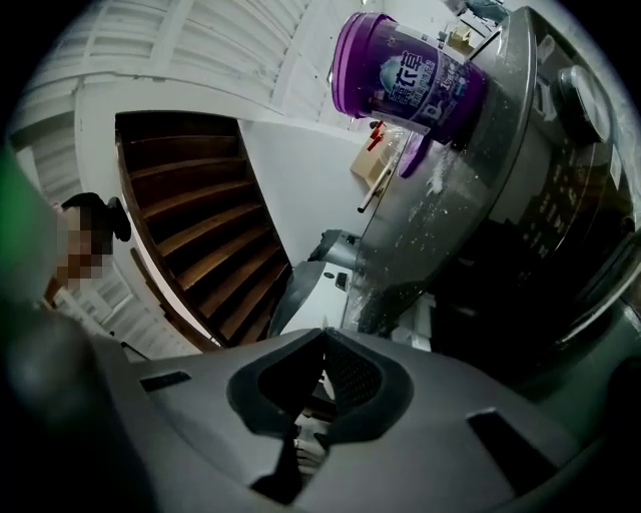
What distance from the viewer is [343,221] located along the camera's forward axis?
158.9cm

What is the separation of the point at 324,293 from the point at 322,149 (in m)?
1.37

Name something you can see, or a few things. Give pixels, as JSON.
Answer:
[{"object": "purple tub", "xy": [407, 65]}]

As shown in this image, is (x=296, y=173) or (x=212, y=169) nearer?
(x=212, y=169)

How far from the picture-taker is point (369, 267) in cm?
33.1

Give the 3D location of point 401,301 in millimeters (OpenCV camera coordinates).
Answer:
(79, 48, 142)

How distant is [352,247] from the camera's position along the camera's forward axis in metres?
1.20

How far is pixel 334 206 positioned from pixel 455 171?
58.26 inches

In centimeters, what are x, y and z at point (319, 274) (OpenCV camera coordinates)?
(-2.0, 8.8, 69.1)

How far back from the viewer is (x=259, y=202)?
5.385 ft

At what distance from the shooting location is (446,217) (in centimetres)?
11.4

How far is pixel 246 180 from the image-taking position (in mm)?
1508

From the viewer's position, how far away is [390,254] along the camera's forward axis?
0.23 metres

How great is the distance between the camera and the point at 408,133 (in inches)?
22.52

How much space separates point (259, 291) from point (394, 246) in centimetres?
160.8

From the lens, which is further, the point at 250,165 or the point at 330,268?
the point at 250,165

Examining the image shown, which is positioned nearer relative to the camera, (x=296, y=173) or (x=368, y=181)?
(x=368, y=181)

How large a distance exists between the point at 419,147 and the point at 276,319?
0.69 m
